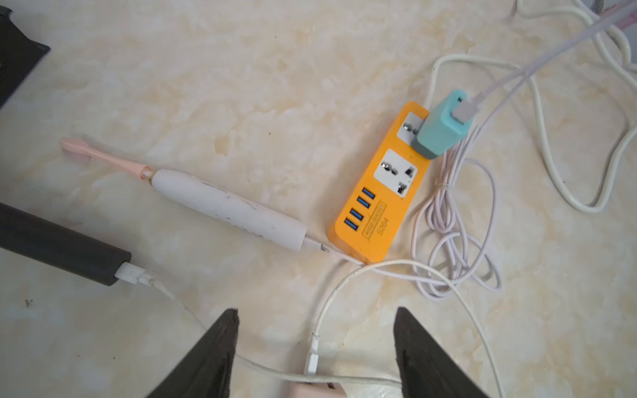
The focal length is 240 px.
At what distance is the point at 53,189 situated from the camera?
193 mm

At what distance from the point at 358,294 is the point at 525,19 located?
0.469m

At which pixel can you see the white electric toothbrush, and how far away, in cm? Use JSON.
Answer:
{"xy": [228, 210], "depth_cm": 19.2}

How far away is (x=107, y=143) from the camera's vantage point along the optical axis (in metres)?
0.209

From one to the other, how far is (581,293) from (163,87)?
47.5 cm

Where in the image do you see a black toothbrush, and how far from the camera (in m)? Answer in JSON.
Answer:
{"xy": [53, 245], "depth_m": 0.166}

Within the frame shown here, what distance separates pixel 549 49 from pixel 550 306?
349 mm

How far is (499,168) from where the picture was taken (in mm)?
276

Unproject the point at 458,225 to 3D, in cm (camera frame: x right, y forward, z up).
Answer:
(14.6, 24.8, -2.5)

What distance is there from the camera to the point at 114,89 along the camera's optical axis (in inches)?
8.73

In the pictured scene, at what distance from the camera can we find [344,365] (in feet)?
0.652

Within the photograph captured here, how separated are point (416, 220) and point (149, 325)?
0.787 feet

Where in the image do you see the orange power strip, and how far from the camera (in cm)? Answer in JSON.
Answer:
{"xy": [381, 187], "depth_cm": 21.0}

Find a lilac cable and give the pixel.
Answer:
[453,217]

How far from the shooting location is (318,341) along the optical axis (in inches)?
7.55

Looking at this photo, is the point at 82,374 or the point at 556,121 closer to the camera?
the point at 82,374

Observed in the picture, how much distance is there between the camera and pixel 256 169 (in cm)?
22.6

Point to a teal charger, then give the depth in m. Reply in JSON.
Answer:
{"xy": [443, 125], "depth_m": 0.187}

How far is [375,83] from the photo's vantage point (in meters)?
0.277

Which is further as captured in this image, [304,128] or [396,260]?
[304,128]

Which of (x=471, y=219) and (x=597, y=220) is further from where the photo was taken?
(x=597, y=220)

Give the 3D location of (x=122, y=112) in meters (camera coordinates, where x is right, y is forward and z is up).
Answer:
(-0.184, 0.218, 0.076)
